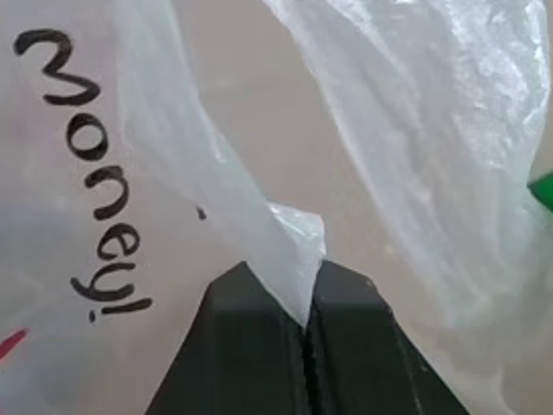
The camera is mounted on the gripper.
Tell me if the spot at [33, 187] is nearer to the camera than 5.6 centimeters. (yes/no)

no

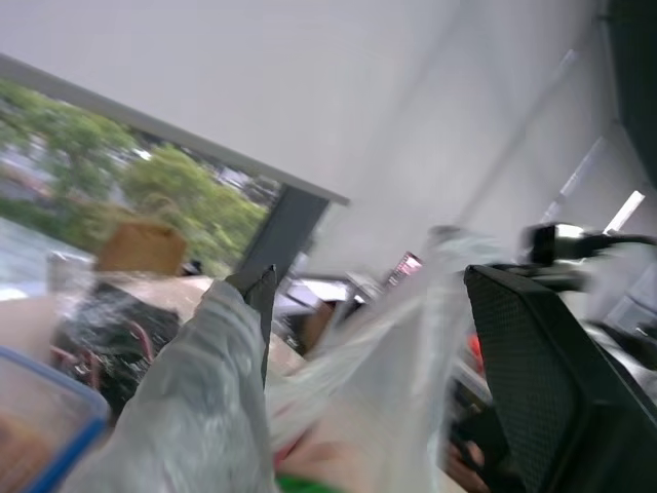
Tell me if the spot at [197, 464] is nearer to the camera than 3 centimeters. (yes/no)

no

